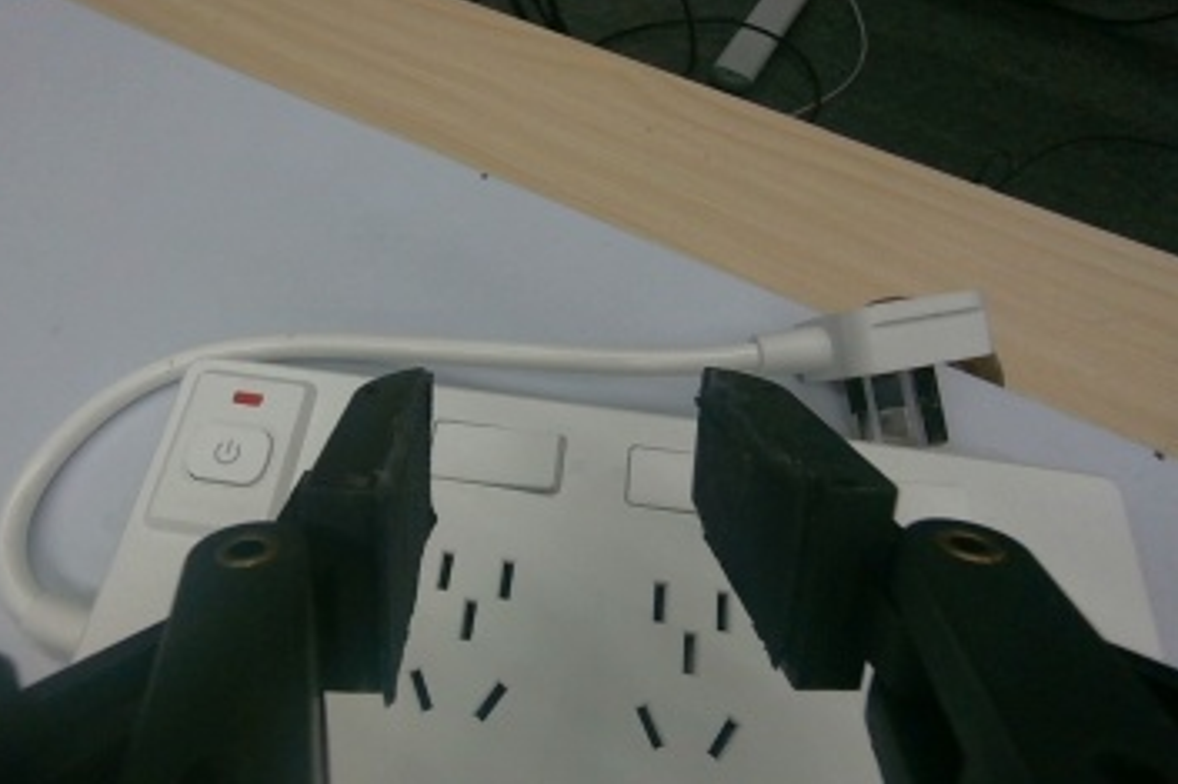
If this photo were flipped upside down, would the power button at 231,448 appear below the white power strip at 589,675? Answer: yes
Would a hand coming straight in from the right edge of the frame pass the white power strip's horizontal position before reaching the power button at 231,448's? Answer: yes
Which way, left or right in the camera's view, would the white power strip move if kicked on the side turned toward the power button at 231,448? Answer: right
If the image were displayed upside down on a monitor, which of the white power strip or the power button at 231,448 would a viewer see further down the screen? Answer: the power button
